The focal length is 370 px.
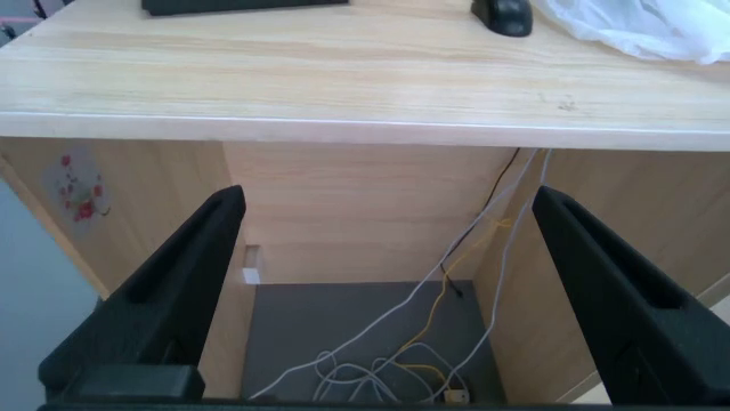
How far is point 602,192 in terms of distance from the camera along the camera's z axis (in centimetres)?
66.9

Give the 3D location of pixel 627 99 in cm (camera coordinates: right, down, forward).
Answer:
(23.0, -9.8, 31.0)

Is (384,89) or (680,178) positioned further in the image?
(680,178)

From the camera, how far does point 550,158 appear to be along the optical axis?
0.814 metres

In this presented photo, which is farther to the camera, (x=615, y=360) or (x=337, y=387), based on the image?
(x=337, y=387)

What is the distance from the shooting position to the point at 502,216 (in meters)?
1.019

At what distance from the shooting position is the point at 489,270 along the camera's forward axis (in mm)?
1111

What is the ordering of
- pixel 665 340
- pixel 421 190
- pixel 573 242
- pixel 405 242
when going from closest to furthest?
1. pixel 665 340
2. pixel 573 242
3. pixel 421 190
4. pixel 405 242

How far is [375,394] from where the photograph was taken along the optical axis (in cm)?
102.0

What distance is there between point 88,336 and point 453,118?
25.5 centimetres

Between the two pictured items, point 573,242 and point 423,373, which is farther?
point 423,373

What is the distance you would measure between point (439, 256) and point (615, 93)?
0.862 m

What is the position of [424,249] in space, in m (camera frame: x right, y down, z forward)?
(0.199, 0.104, 1.118)

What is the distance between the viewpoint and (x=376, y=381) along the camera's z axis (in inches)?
40.70

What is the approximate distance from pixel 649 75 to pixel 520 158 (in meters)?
0.544

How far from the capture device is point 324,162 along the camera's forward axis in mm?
859

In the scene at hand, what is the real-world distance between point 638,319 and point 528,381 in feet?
3.297

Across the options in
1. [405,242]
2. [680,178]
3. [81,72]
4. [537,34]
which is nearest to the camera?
[81,72]

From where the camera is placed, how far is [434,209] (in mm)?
998

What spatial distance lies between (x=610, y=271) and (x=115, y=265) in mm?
488

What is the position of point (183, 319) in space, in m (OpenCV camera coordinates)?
(-0.040, 0.024, 0.086)

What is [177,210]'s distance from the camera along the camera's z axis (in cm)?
58.0

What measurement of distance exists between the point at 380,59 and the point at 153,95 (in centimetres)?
18.4
